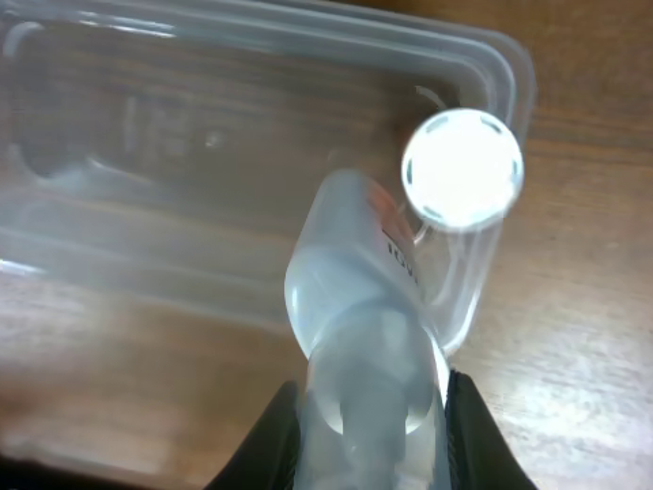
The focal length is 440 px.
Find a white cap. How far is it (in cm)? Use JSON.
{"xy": [461, 158], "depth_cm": 12.6}
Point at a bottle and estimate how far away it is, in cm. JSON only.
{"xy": [373, 409], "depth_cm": 8.5}
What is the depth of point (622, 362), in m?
0.284
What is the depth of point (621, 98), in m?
0.242
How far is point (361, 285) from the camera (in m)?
0.115
